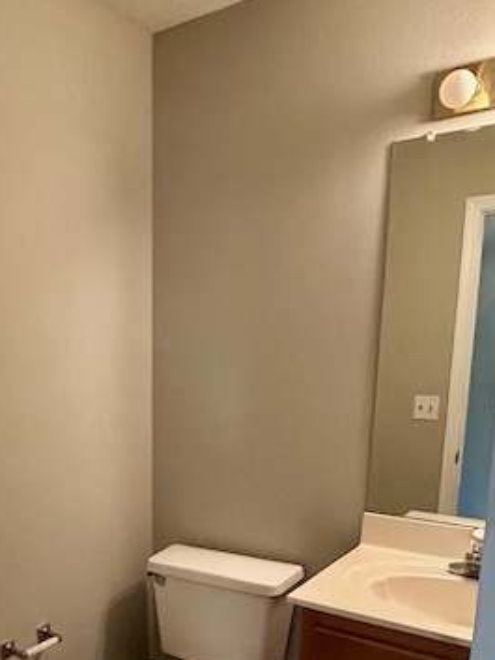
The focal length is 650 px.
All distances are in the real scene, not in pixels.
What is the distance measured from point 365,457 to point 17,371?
3.60 ft

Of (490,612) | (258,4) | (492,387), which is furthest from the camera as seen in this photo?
(258,4)

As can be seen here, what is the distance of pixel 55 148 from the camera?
2090 millimetres

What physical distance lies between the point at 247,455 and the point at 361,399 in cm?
43

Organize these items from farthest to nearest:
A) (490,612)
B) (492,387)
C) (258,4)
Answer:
(258,4) → (492,387) → (490,612)

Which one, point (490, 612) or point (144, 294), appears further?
point (144, 294)

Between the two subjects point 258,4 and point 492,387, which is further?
point 258,4

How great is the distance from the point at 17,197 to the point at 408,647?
5.22 ft

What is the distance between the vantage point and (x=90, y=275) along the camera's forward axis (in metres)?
2.19

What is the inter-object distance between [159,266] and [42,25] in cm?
79

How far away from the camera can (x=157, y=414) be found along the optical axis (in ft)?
7.96

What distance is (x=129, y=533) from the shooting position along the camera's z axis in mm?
2315

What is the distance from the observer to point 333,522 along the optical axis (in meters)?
2.10

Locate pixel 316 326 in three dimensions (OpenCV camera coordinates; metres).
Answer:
(0.20, 0.02, 2.18)

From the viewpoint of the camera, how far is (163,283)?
2.43 m

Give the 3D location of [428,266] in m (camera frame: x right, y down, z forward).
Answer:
(0.49, -0.14, 2.04)

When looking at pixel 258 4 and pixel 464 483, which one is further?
pixel 258 4

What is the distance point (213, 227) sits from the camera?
2.36 metres

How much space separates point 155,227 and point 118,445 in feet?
2.58

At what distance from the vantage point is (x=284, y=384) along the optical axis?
87.1 inches

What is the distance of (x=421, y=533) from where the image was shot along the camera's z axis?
6.39 ft

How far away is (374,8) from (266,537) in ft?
5.17

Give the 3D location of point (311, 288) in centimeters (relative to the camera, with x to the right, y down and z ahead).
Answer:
(18, -10, 220)
